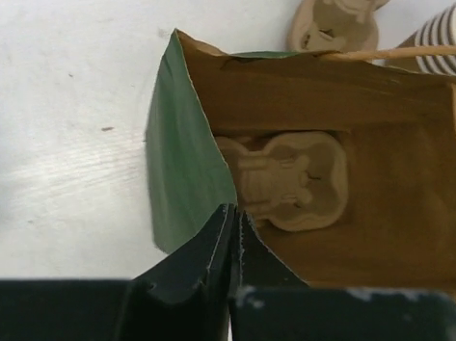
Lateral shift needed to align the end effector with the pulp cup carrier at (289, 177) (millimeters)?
right: 44 millimeters
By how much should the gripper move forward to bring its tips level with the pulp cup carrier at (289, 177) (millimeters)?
about 146 millimeters
